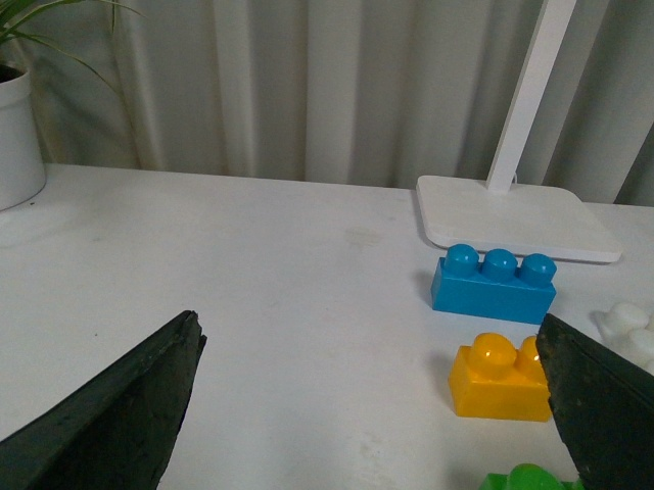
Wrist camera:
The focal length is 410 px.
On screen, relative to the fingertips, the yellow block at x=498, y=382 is lower.
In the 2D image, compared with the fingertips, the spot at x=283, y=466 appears lower.
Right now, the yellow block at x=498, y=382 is 192 millimetres from the gripper tips.
